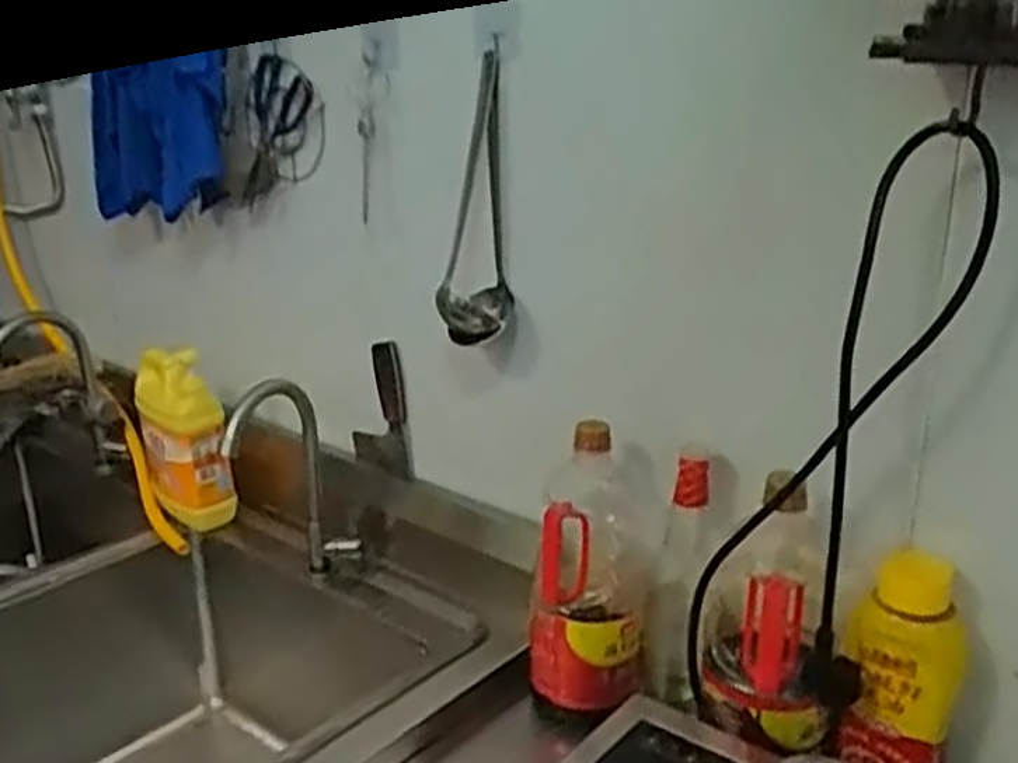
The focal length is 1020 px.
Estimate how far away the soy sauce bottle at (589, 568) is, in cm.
102.8
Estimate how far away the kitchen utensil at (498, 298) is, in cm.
104.6
